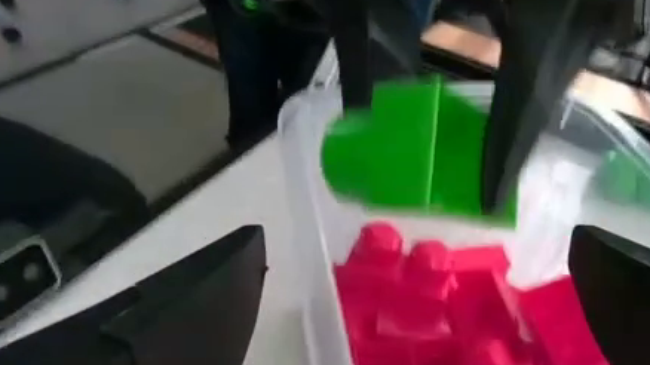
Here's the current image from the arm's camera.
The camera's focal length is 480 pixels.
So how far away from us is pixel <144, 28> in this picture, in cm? 271.6 cm.
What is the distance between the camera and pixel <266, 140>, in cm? 47.1 cm.
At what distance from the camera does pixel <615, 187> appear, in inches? 16.9 in.
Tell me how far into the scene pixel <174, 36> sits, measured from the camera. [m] 2.682 m.
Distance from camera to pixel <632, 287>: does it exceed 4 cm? Yes.
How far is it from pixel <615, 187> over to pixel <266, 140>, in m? 0.334 m.
